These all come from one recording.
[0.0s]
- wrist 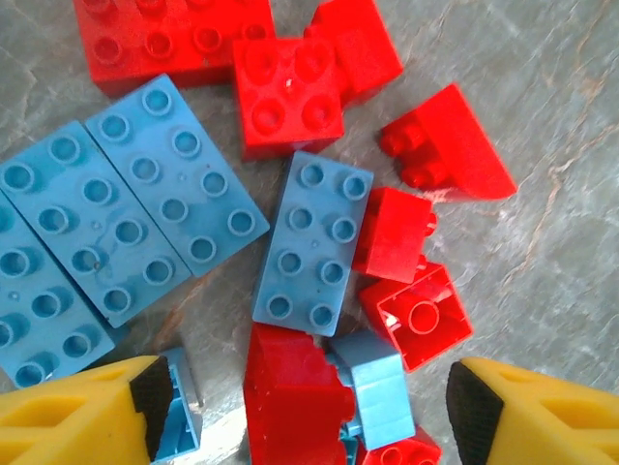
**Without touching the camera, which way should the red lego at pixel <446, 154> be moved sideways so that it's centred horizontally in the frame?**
Left.

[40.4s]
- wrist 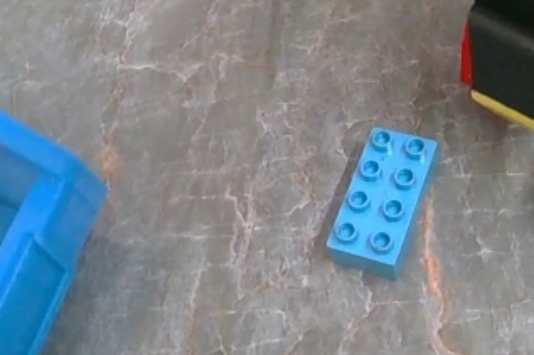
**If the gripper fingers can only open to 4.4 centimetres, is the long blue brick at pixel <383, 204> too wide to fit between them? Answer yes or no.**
No.

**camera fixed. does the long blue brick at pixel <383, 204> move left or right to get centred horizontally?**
Left.

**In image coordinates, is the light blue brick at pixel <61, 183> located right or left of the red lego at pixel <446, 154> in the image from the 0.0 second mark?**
Left.

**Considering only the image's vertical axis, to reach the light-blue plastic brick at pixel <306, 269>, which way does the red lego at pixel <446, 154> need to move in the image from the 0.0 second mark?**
Down.

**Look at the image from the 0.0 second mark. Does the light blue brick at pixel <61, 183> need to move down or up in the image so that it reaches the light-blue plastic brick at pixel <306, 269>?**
Down.

